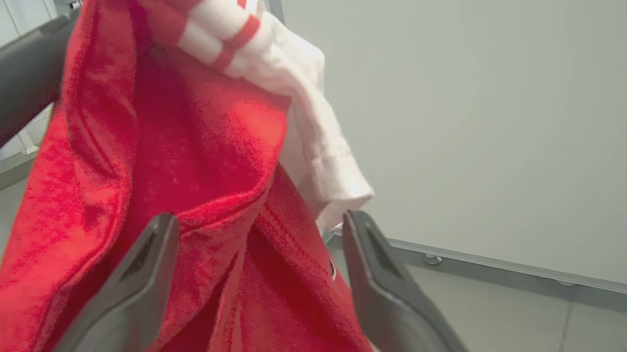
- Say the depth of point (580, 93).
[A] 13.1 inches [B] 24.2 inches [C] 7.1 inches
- [B] 24.2 inches
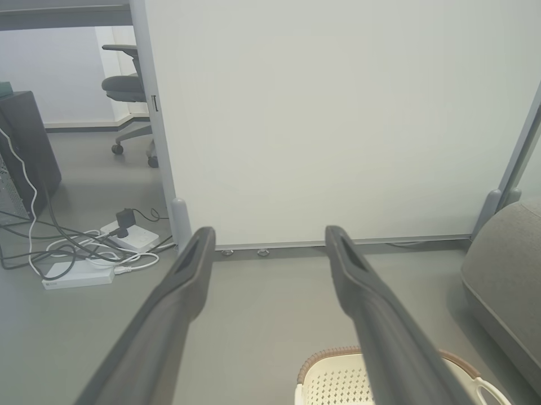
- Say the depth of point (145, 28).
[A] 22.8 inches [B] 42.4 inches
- [A] 22.8 inches
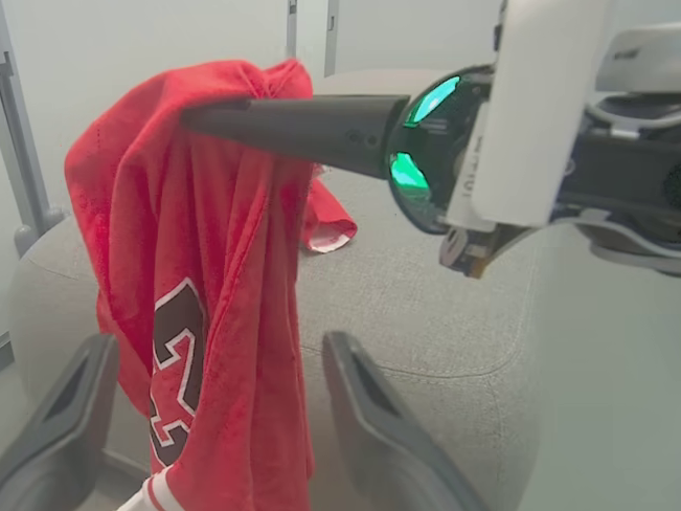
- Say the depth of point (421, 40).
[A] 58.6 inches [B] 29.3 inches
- [A] 58.6 inches
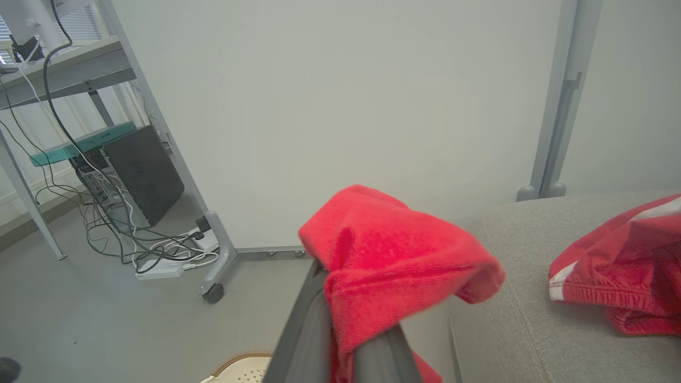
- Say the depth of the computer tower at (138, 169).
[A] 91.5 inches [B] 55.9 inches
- [B] 55.9 inches
